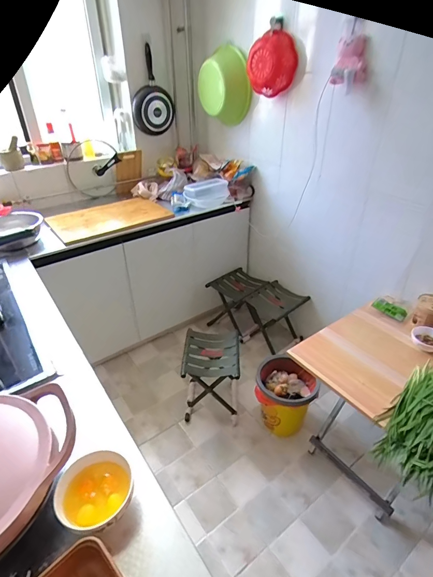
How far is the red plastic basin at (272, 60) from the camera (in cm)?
154.9
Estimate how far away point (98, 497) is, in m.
0.563
